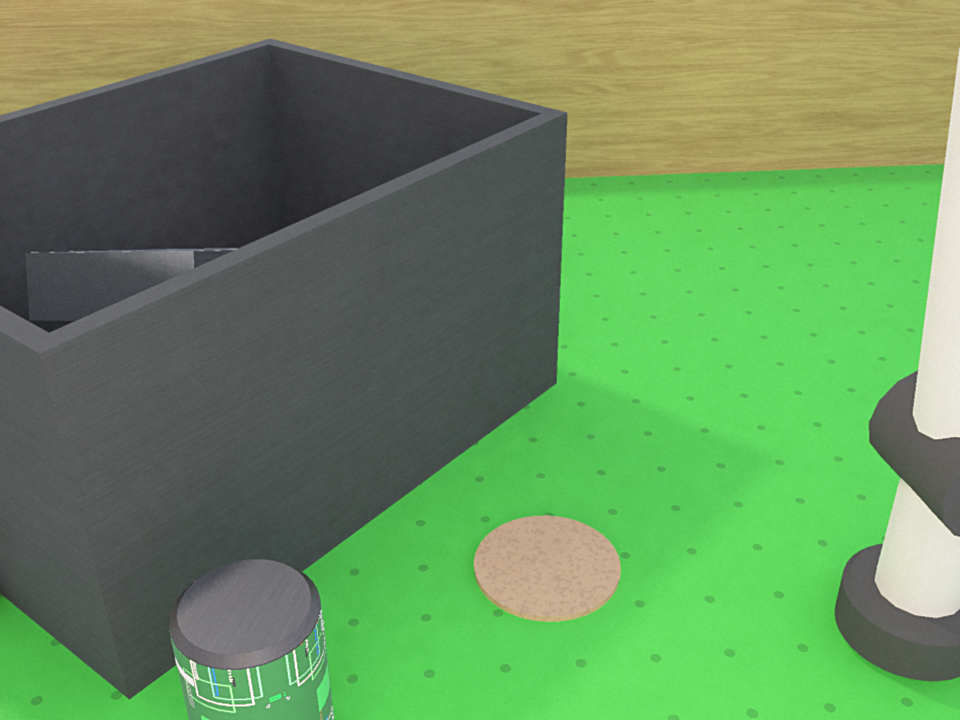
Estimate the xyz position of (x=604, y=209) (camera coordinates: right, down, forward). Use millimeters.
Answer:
(131, -159, 1129)

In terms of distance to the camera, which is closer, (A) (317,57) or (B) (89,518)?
(B) (89,518)

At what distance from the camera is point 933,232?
1.08 m

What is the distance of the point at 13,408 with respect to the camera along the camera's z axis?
20.07 inches

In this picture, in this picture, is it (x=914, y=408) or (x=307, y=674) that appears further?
(x=914, y=408)

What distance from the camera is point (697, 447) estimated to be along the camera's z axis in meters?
0.77

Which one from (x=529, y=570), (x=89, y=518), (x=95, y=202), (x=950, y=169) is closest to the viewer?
(x=950, y=169)

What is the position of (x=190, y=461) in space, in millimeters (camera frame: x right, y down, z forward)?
(-151, 53, 557)

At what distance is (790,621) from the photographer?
62.7 centimetres

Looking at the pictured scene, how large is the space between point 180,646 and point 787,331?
61.7 cm

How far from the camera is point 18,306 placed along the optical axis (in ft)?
2.54

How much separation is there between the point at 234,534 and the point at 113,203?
0.33 meters

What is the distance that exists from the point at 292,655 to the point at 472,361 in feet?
1.04

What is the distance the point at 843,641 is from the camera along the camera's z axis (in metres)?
0.61

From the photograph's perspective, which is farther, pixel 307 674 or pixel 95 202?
pixel 95 202

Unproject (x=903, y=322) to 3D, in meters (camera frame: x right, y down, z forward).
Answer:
(0.365, -0.032, 0.924)

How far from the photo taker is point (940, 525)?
550mm

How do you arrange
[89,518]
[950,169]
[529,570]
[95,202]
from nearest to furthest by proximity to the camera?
[950,169]
[89,518]
[529,570]
[95,202]

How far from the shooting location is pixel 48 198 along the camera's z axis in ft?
2.50

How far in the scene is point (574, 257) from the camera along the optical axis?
1033mm

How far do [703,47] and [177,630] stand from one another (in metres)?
0.89

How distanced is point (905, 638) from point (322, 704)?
311 millimetres

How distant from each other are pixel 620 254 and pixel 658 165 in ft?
0.70
